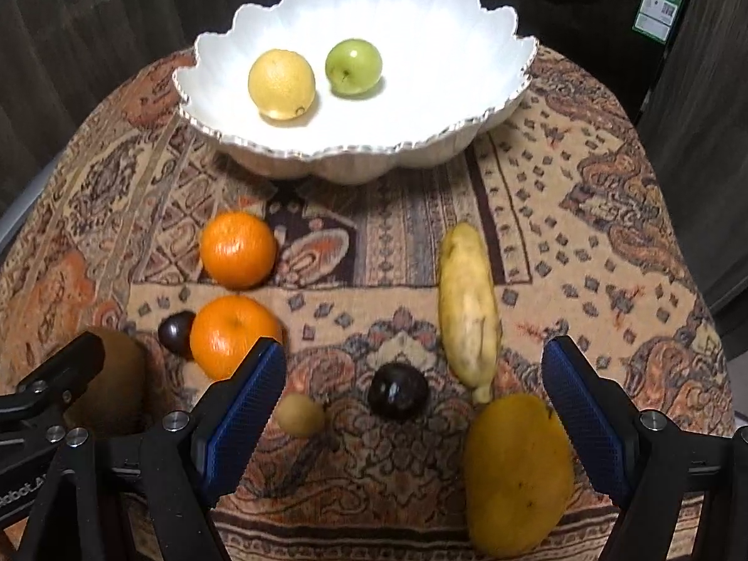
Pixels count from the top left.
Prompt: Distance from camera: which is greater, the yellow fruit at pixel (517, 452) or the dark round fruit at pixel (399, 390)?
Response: dark round fruit

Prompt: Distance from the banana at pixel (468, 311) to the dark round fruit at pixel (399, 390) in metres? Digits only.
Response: 0.051

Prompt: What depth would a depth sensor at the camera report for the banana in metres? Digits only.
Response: 0.185

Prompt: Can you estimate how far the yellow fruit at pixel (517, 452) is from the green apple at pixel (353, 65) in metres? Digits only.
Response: 0.284

